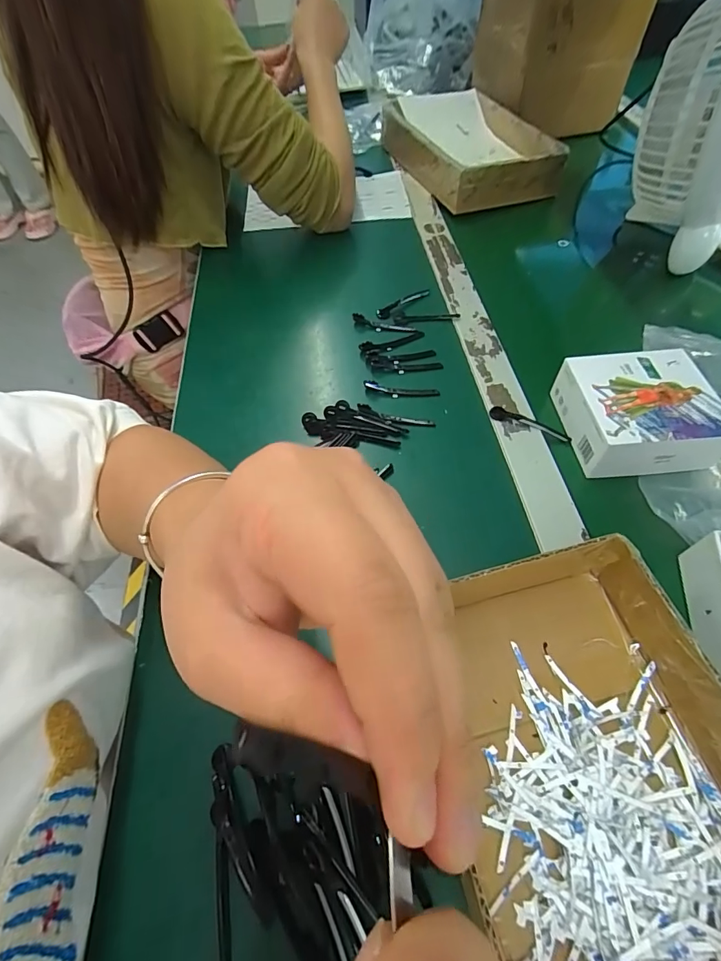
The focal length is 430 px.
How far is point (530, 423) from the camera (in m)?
0.395
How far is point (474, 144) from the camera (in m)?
0.629
